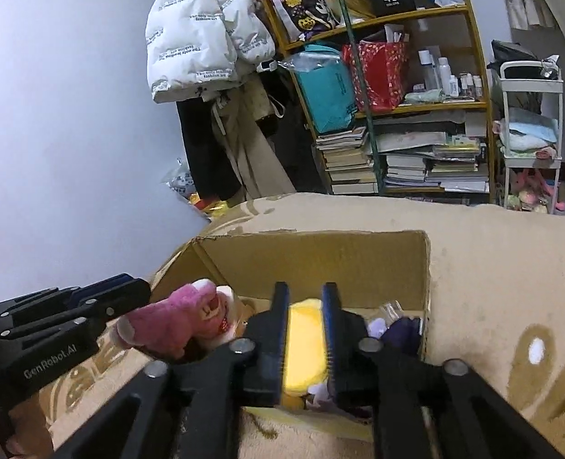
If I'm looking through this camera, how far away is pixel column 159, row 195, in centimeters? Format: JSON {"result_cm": 120.0}
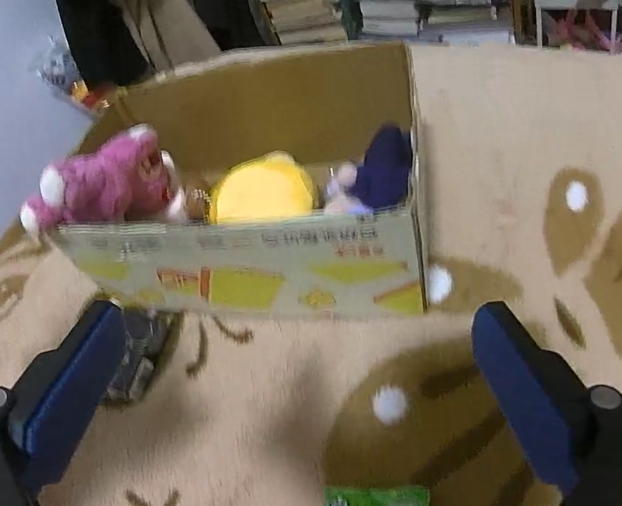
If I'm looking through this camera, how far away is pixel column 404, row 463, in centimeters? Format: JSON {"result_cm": 22.5}
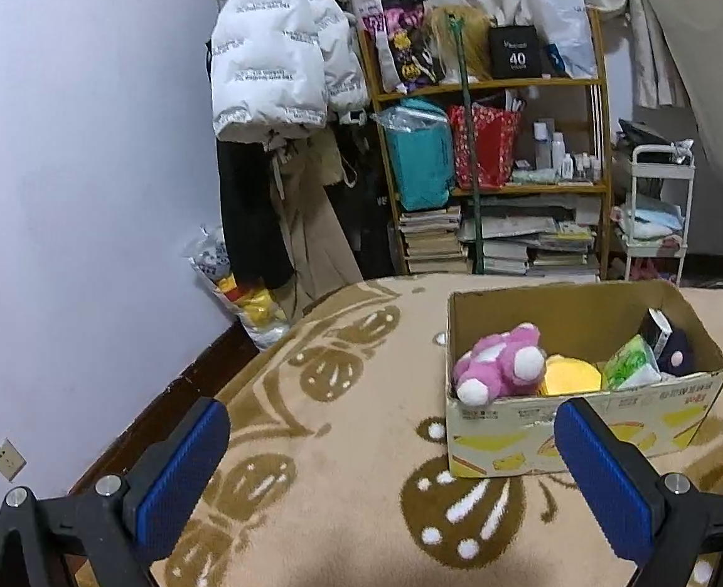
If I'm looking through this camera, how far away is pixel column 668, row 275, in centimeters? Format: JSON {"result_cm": 111.5}
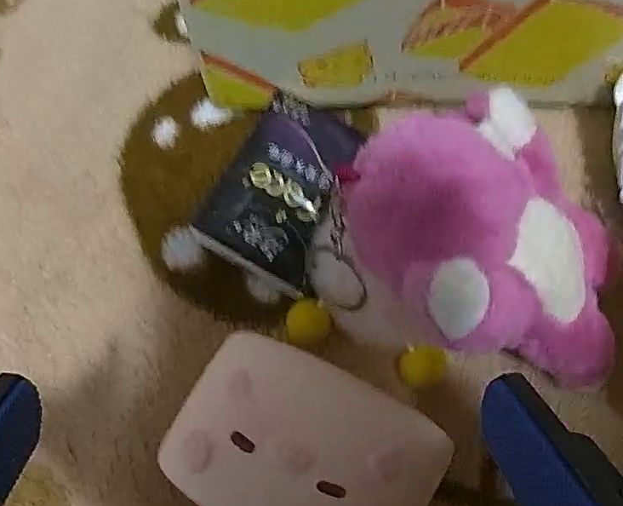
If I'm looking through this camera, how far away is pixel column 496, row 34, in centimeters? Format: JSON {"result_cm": 16.6}
